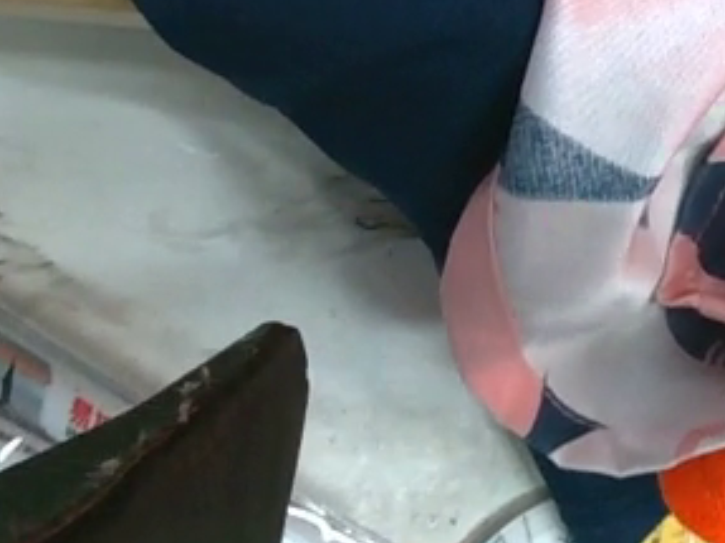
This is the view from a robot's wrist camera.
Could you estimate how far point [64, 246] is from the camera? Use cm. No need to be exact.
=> 19 cm.
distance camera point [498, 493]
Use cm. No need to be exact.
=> 23 cm.
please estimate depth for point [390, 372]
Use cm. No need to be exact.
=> 22 cm.
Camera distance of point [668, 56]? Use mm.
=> 140 mm.
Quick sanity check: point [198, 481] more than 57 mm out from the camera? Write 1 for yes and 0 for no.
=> 1
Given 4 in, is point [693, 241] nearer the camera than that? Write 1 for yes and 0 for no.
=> 0
